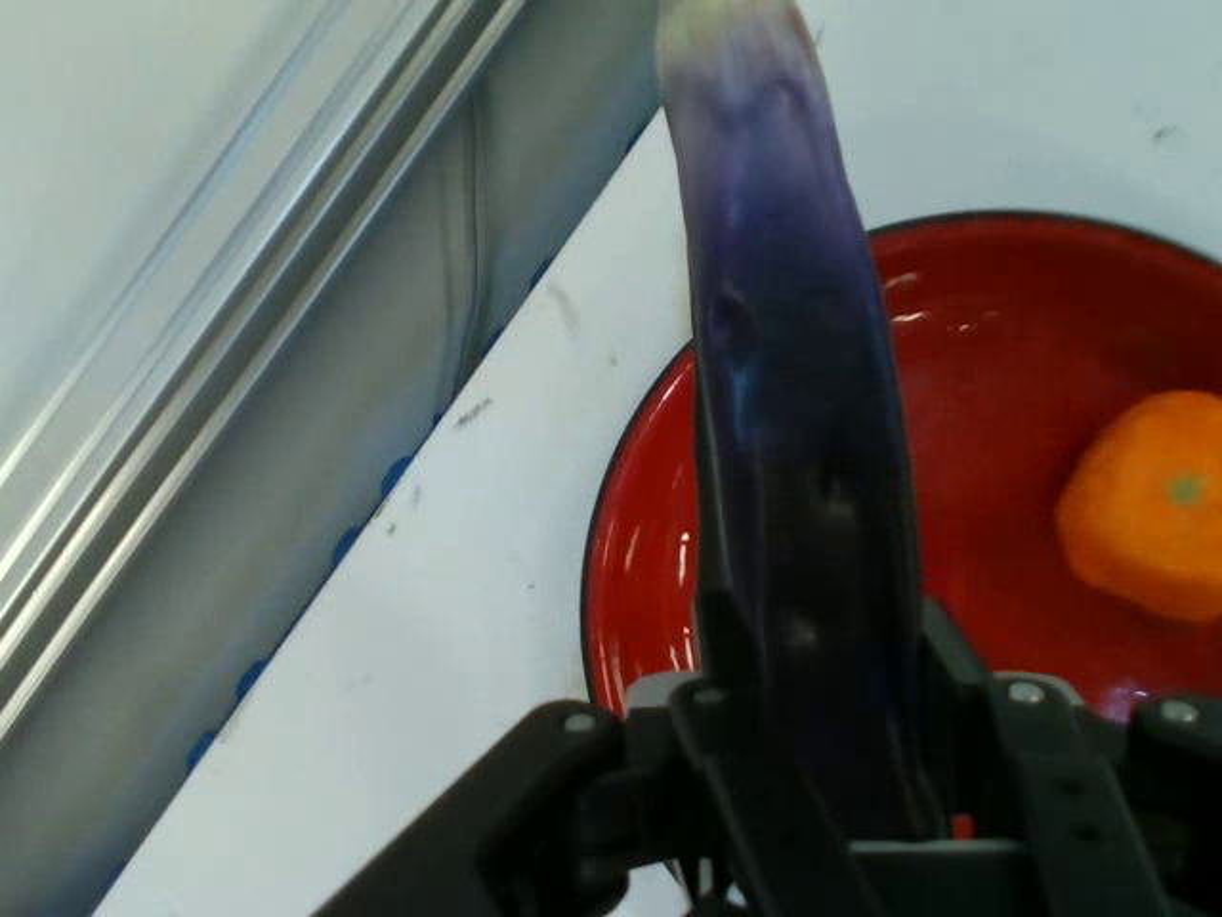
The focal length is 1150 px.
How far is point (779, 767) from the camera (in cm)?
11.4
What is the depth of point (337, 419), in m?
0.70
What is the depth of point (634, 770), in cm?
13.1
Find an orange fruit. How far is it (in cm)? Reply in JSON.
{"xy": [1150, 505], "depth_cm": 31.8}
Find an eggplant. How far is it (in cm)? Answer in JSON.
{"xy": [802, 440], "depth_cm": 15.7}
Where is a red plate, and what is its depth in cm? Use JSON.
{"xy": [993, 365], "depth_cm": 38.8}
